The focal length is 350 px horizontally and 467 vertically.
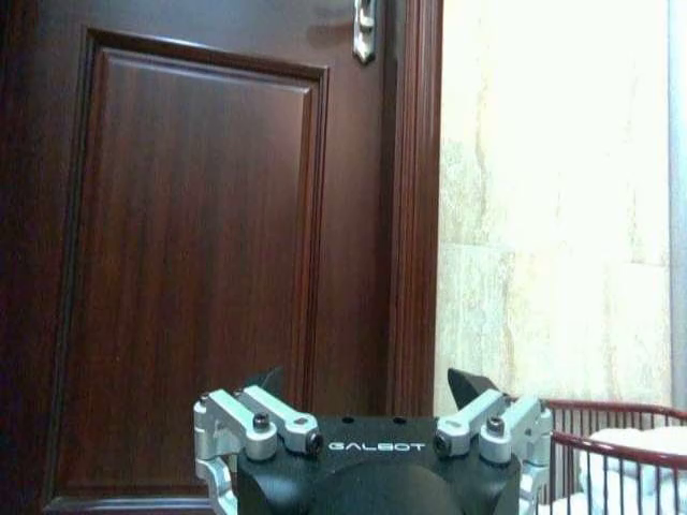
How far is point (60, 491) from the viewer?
0.601m

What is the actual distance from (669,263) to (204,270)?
2.989ft

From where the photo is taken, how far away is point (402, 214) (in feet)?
1.978

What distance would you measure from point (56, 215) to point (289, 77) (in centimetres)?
46.0

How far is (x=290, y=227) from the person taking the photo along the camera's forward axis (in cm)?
68.1

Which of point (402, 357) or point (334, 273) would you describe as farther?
point (334, 273)

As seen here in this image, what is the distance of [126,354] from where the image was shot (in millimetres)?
624

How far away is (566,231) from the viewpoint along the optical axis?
25.86 inches

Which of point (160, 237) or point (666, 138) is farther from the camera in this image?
point (666, 138)

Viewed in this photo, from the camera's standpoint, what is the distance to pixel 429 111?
0.609m

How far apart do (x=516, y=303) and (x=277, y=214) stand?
46.3 centimetres

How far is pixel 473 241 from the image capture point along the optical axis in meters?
0.624

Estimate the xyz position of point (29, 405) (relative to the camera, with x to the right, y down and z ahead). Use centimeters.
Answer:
(-54.4, 18.3, 59.2)

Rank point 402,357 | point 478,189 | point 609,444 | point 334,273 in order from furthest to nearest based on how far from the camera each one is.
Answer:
point 334,273 > point 478,189 > point 402,357 > point 609,444

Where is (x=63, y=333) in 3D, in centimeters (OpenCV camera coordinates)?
(-49.9, 9.3, 60.8)

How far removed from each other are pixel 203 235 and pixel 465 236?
0.483 metres

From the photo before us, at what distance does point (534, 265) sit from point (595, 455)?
27.9 cm

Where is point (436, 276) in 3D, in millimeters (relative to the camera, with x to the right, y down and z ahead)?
(150, 18, 594)

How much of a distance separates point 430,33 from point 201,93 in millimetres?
438

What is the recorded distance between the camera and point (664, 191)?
701 mm

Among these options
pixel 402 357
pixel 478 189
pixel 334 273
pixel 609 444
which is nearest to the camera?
pixel 609 444

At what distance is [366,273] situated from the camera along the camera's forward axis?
0.696 metres
